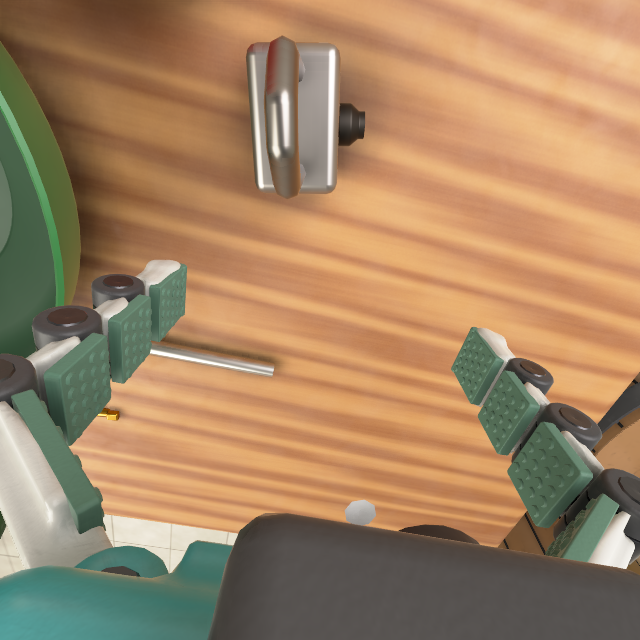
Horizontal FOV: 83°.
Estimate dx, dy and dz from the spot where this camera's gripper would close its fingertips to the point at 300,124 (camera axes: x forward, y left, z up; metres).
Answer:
(0.088, 0.016, 0.129)

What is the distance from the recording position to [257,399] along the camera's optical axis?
450 millimetres

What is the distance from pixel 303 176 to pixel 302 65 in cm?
5.8

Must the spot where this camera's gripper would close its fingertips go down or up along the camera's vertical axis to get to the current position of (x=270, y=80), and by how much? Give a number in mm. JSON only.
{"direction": "up", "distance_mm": 109}

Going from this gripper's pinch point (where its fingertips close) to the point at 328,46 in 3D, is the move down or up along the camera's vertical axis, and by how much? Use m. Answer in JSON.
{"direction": "up", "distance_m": 0.166}

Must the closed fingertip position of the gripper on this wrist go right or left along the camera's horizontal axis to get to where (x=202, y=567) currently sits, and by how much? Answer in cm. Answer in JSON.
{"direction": "left", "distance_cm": 1.7}

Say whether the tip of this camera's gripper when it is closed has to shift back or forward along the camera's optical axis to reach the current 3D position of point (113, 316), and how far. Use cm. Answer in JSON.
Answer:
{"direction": "back", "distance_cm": 5.0}

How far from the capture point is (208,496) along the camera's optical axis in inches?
21.35

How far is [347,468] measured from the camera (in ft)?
1.665

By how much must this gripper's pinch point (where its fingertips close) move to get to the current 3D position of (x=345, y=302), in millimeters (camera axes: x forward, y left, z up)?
(233, -24, 18)

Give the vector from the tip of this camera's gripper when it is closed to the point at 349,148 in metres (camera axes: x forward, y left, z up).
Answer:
(0.162, -0.022, 0.148)

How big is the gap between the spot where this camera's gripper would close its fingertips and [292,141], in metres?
0.089

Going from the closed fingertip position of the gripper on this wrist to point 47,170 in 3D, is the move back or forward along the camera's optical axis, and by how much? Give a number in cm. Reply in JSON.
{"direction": "forward", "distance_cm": 7.9}

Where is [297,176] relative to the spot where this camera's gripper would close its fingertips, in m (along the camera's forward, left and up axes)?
(0.043, 0.015, 0.076)

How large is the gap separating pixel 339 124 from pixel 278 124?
0.359 ft

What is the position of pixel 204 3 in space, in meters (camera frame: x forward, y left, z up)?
(0.267, 0.086, 0.235)

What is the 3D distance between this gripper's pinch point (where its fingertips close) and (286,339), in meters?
0.261

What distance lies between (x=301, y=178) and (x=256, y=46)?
8.7 cm

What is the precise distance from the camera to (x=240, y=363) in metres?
0.404

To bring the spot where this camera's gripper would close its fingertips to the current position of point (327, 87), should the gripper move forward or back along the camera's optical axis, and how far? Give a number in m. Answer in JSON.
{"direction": "forward", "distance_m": 0.078}
